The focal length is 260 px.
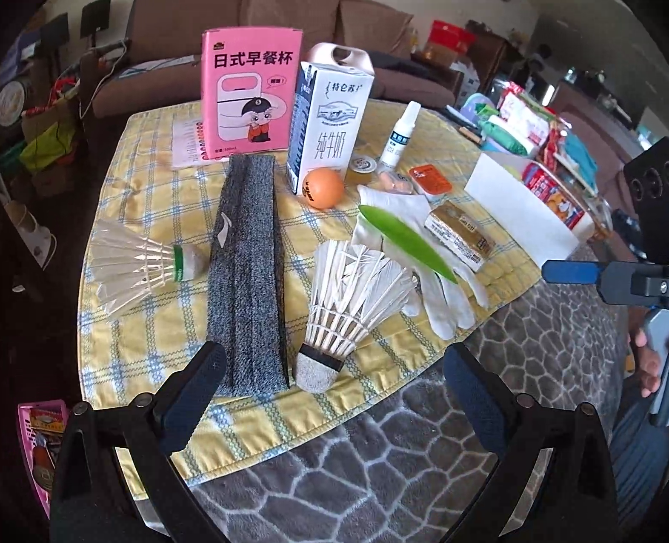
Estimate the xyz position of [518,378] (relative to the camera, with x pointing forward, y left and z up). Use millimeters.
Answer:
(180, -166, -97)

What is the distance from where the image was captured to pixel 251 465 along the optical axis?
0.362ft

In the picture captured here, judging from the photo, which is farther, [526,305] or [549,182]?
[549,182]

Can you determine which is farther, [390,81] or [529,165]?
[390,81]

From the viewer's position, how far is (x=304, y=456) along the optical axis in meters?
0.12

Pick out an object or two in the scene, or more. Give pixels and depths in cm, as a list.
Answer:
- yellow cloth [135,336]: 13.4 cm
- tabletop [378,485]: 11.7 cm
- white box [518,213]: 29.1 cm

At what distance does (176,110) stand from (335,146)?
35.2cm

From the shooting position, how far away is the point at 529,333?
215 mm

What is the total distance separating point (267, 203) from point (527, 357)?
289 millimetres

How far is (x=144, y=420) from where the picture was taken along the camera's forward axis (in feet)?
0.17

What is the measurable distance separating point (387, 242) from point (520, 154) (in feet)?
1.93

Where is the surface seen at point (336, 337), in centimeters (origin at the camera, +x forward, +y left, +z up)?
(13.7, -0.1, -3.5)

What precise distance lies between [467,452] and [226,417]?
16.3cm

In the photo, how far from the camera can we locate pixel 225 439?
116 millimetres

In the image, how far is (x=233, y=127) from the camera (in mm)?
244

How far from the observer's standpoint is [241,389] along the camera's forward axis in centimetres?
12.3

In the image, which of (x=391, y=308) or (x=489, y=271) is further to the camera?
(x=489, y=271)

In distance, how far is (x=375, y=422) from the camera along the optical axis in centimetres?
14.2
